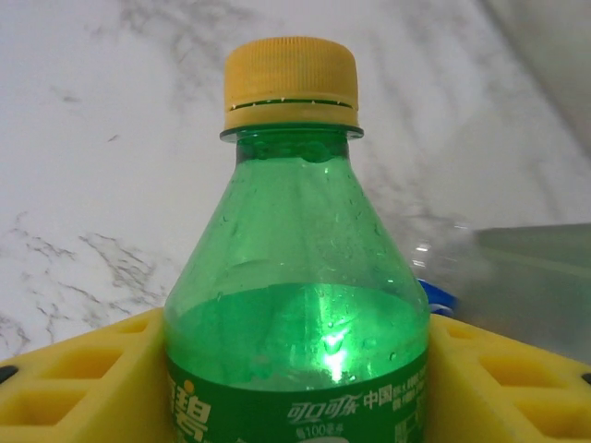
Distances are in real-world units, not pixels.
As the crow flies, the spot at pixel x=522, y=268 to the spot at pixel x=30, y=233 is 10 inches.
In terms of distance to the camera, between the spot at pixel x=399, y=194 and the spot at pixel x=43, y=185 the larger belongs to the spot at pixel x=399, y=194.
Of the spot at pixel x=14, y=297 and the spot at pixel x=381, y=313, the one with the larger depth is the spot at pixel x=14, y=297.
